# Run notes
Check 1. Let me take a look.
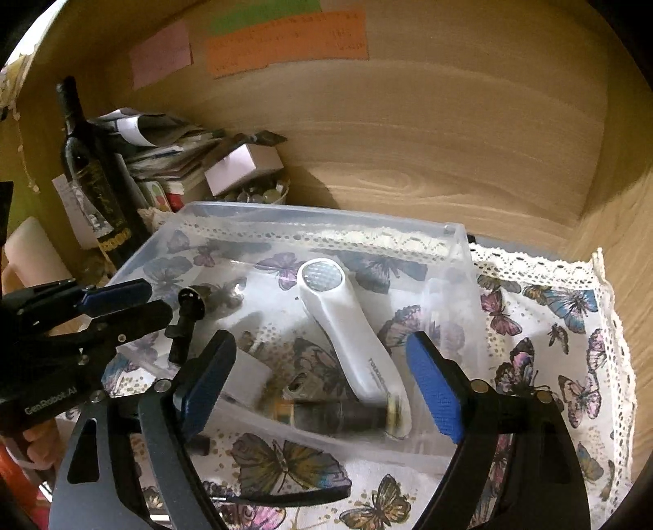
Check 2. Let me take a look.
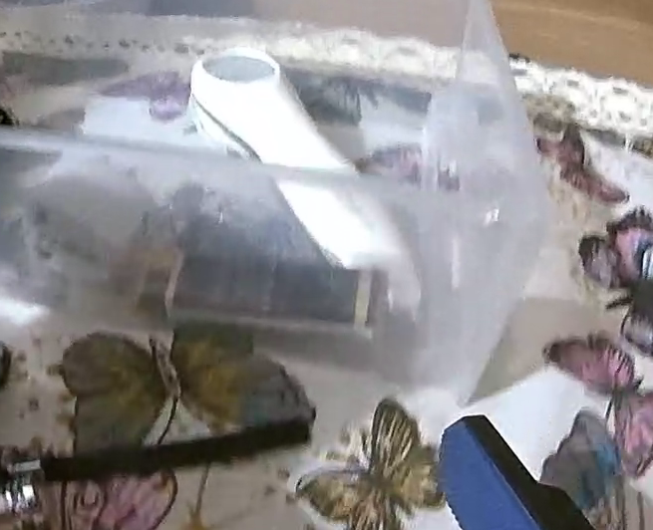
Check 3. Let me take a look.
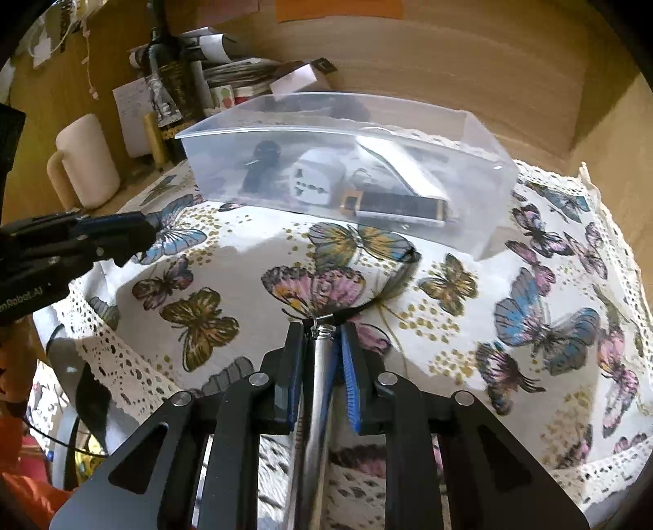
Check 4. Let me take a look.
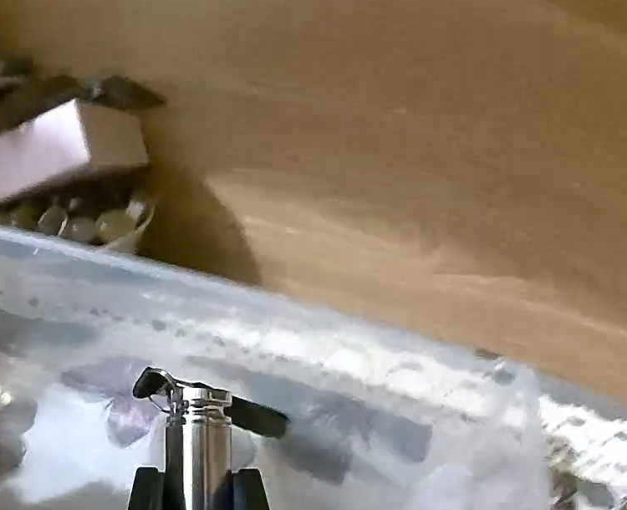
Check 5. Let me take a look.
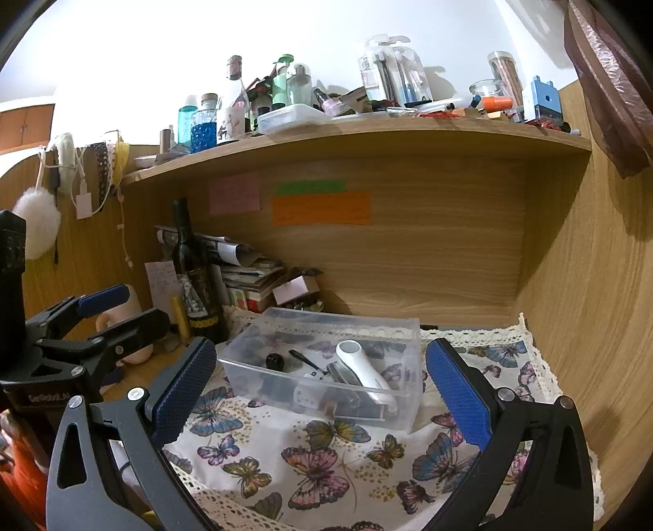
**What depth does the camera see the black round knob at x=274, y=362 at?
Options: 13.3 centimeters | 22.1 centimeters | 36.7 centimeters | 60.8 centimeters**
36.7 centimeters

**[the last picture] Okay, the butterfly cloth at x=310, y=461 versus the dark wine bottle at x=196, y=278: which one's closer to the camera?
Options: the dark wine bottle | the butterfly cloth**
the butterfly cloth

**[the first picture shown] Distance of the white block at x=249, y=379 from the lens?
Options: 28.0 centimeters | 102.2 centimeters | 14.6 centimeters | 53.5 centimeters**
14.6 centimeters

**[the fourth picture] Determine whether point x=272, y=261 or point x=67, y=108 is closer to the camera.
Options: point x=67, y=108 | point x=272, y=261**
point x=67, y=108

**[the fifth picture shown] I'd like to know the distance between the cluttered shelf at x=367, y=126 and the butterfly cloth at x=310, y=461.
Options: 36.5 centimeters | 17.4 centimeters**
36.5 centimeters

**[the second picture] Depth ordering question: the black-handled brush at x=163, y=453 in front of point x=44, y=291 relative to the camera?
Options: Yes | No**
Yes

